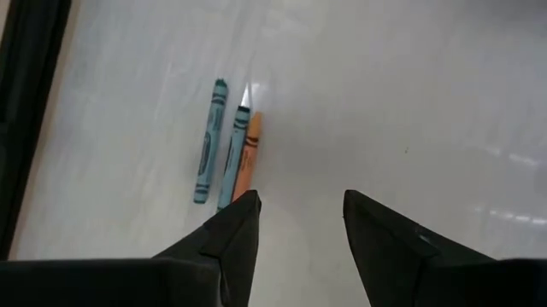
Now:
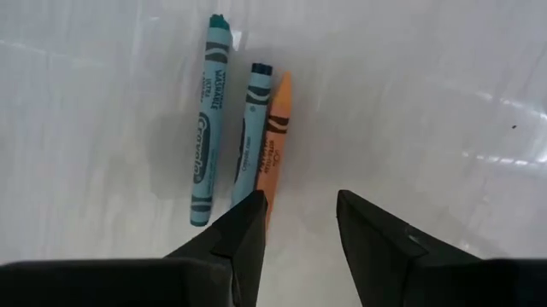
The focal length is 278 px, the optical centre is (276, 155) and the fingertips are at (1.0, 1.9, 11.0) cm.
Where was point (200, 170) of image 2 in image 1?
[202, 167]
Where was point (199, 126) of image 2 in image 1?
[205, 140]
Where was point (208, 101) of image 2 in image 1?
[211, 125]
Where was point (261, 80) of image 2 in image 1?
[243, 115]
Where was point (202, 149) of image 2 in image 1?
[204, 154]
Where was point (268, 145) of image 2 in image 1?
[244, 154]
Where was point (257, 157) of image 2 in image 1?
[238, 160]
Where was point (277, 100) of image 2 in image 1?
[251, 127]
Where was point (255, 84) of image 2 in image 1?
[239, 117]
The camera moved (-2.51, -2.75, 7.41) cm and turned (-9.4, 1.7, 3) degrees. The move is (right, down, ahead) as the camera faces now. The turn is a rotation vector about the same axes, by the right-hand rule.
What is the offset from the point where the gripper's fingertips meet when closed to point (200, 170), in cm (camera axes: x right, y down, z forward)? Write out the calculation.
Match in image 1: (202, 167)
Lens distortion: small
With the camera's turn undone = (202, 167) rotated by (9.4, -1.7, -3) degrees = (192, 125)
Shift in y = 125 - 170 = -45 px
Pixels from centre = 125 - 155 = -30 px
Depth = (focal length × move down - pixels from centre × move ahead) / shift = (278 × (-2.75) - (-30) × 7.41) / (-45) = (-764.5 - (-222.3)) / (-45) = -542.2 / (-45) = 12.0 cm
Right of the camera = (x - centre x) × depth / focal length = (200 - 276) × 12.0 / 278 = -3.3 cm
Down from the camera = (y - centre y) × depth / focal length = (170 - 155) × 12.0 / 278 = 0.6 cm
Offset = (right, down, depth) - fingertips = (-3.3, 0.6, 12.0) - (1.0, 1.9, 11.0) = (-4.3, -1.3, 1.0) cm
Is that point where the fingertips would close? maybe
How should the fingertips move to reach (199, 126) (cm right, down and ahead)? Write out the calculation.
Match in image 1: (205, 140)
Lens distortion: small
With the camera's turn undone = (205, 140) rotated by (9.4, -1.7, -3) degrees = (193, 97)
Shift in y = 97 - 126 = -29 px
Pixels from centre = 97 - 155 = -58 px
Depth = (focal length × move down - pixels from centre × move ahead) / shift = (278 × (-2.75) - (-58) × 7.41) / (-29) = (-764.5 - (-429.78)) / (-29) = -334.72 / (-29) = 11.5 cm
Right of the camera = (x - centre x) × depth / focal length = (199 - 276) × 11.5 / 278 = -3.2 cm
Down from the camera = (y - centre y) × depth / focal length = (126 - 155) × 11.5 / 278 = -1.2 cm
Offset = (right, down, depth) - fingertips = (-3.2, -1.2, 11.5) - (1.0, 1.9, 11.0) = (-4.2, -3.1, 0.5) cm
Is that point where the fingertips would close? no
